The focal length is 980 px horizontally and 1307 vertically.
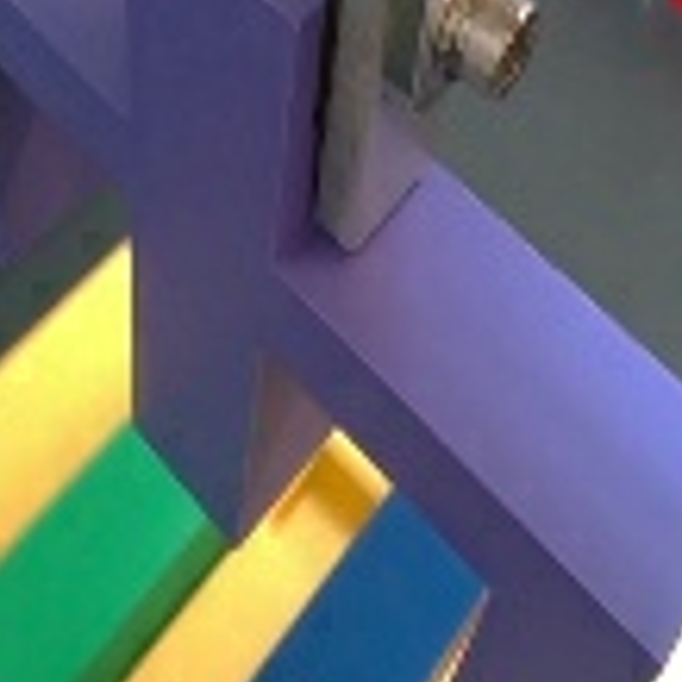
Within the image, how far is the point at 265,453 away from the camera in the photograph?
0.584 ft

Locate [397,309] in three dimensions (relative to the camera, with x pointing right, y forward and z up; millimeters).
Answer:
(7, 140, 3)

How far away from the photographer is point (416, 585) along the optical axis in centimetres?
30.1

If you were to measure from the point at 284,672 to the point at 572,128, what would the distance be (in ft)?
1.05

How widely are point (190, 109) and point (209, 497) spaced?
0.07m

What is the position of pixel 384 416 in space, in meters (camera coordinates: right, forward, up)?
(0.006, 0.138, -0.008)

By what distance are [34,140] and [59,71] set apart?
0.171 ft

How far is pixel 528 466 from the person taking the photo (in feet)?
0.43

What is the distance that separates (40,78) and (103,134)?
0.053 ft

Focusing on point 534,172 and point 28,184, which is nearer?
point 28,184

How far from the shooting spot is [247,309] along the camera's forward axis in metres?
0.15

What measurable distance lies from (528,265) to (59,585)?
0.18 metres

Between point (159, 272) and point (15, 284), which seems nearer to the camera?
point (159, 272)

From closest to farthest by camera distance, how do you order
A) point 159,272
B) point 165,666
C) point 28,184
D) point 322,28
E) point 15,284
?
1. point 322,28
2. point 159,272
3. point 28,184
4. point 165,666
5. point 15,284

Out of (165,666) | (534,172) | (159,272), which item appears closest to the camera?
(159,272)

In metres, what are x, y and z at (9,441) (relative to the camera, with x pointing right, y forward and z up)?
(-0.115, 0.331, -0.026)

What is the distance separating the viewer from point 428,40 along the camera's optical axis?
0.11 m

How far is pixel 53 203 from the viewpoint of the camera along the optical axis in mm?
220

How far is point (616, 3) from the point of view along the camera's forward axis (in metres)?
0.58

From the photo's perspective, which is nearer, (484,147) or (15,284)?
(15,284)

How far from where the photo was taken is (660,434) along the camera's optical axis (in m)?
0.14

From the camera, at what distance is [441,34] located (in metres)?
0.11

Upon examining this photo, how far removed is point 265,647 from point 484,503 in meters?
0.19
